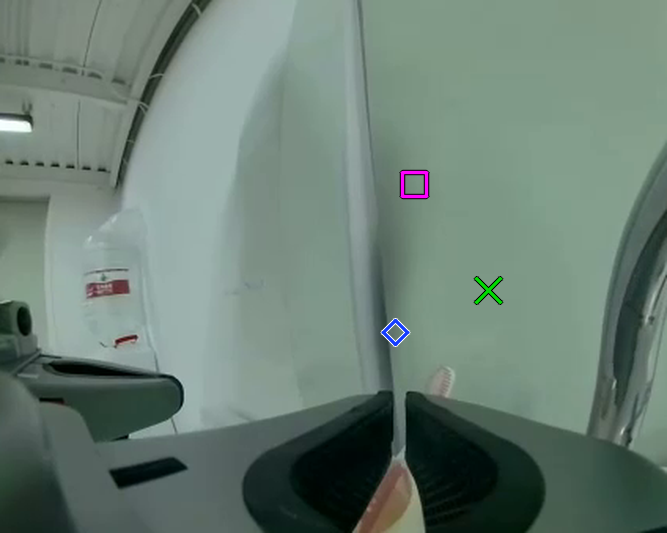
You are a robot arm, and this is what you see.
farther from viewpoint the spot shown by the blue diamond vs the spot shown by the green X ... spot shown by the blue diamond
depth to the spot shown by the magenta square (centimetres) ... 32.1
